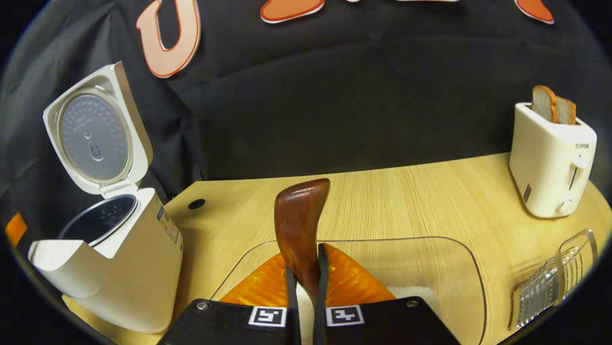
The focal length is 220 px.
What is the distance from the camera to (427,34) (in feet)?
0.811

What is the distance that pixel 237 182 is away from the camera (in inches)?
24.33

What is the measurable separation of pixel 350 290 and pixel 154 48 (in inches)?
25.18

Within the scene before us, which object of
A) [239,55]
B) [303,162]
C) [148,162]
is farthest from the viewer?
[303,162]

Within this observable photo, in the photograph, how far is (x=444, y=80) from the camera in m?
0.297

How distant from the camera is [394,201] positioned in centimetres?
37.9

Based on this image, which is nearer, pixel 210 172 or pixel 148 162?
pixel 148 162

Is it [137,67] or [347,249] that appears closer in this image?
[347,249]

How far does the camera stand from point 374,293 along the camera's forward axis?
86 millimetres

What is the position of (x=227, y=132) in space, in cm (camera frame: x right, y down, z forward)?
(-18.7, -10.6, 48.1)

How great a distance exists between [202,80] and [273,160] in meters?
0.273

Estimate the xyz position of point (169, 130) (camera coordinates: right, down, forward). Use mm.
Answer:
(-409, -132, 543)

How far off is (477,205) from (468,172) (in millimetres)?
116

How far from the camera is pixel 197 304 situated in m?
0.066

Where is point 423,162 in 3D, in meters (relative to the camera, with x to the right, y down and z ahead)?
(0.264, -0.020, 0.438)

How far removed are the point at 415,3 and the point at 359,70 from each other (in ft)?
0.589

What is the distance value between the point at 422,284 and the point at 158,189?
0.843 m

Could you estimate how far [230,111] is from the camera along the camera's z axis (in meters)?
0.438

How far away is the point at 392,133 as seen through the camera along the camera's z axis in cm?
40.5

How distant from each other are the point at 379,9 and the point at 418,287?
461 mm

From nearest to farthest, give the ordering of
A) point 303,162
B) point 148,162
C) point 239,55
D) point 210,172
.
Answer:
point 148,162
point 239,55
point 303,162
point 210,172

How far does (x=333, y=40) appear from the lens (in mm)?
299

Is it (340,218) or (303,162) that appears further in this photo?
(303,162)
